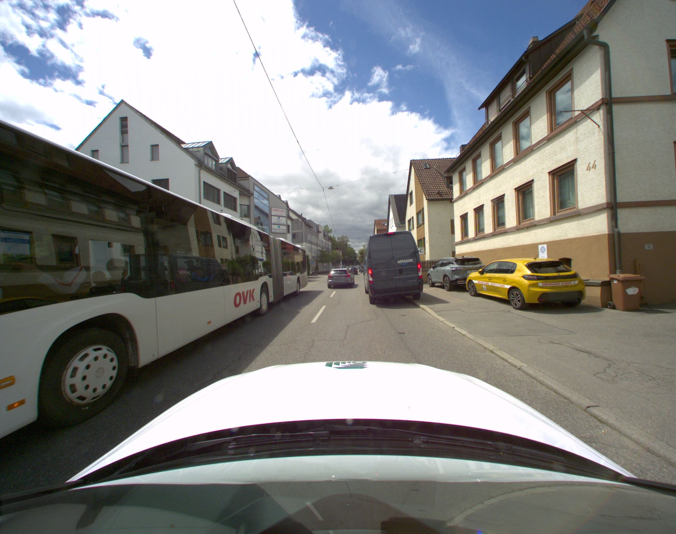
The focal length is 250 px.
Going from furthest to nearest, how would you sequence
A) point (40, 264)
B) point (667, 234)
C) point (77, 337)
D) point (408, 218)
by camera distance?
point (408, 218), point (667, 234), point (77, 337), point (40, 264)

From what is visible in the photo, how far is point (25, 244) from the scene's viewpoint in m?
2.16

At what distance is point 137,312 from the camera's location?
3.58 meters

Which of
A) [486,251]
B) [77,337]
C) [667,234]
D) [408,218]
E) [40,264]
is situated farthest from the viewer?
[408,218]

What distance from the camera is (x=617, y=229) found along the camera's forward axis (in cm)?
704

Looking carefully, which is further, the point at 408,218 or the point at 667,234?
the point at 408,218

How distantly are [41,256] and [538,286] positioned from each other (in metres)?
9.32

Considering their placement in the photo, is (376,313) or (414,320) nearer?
(414,320)

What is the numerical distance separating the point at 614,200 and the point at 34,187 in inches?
444

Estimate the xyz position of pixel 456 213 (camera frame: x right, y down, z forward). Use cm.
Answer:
(759, -346, 1694)

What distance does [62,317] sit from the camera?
2.41 meters

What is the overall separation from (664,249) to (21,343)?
40.9 feet

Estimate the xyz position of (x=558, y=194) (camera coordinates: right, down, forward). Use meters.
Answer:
(7.47, -2.41, 8.76)

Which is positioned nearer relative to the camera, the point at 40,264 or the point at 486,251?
the point at 40,264

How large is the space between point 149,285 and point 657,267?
1190cm

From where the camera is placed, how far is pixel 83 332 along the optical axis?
102 inches

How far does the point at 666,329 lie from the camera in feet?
15.8

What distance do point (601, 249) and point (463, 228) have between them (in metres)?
9.22

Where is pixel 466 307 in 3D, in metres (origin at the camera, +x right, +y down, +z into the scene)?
(3.85, 1.30, 7.89)

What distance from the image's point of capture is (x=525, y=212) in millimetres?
10744

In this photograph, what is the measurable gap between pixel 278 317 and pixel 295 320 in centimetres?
80

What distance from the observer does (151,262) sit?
3.79 m

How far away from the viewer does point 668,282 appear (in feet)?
22.7
